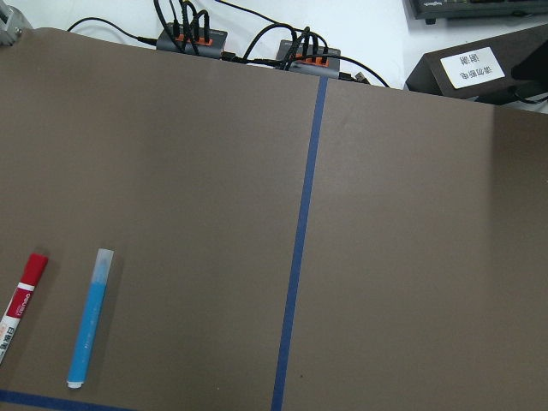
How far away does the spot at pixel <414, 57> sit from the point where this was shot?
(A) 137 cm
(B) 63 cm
B
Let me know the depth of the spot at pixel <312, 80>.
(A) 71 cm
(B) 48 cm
B
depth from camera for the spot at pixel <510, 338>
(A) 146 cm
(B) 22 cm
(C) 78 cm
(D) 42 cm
D
